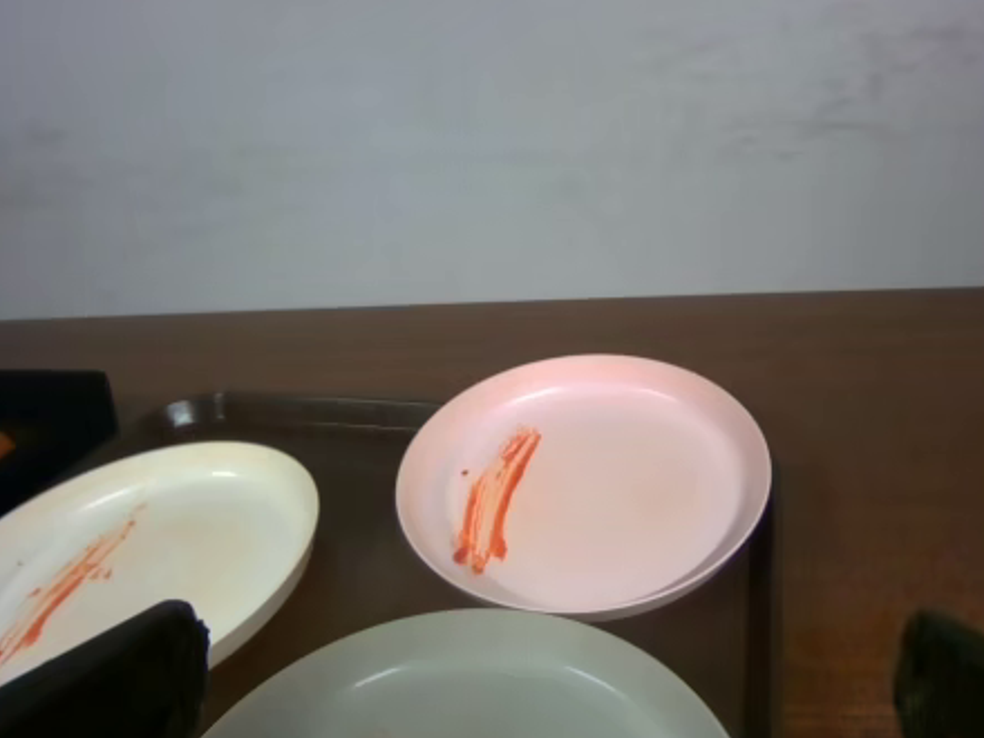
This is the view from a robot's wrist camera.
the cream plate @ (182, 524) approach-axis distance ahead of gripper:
259mm
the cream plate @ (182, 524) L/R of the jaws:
Left
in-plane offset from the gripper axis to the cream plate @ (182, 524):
205mm to the left, 172mm down
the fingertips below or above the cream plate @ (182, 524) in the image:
Below
